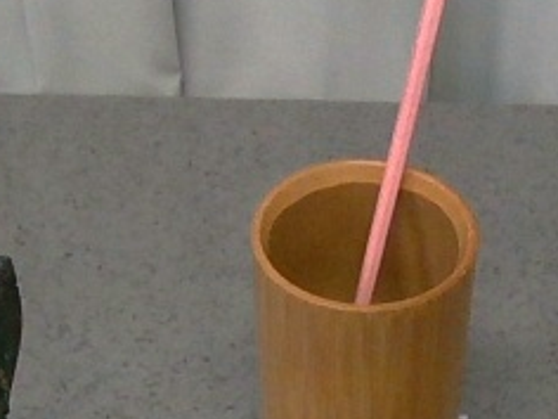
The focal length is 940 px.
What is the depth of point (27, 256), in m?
0.51
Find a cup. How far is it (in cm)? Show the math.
Pixel: (360, 379)
Edge pixels: (261, 351), (464, 351)
Apparent span = 464 − 261 = 203 px
Real span ≈ 7.4 cm
Distance from the camera = focal length × real span ÷ apparent span = 940 × 7.4 ÷ 203 = 34.3 cm
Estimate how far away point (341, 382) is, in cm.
32.6
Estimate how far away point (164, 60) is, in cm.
64.5
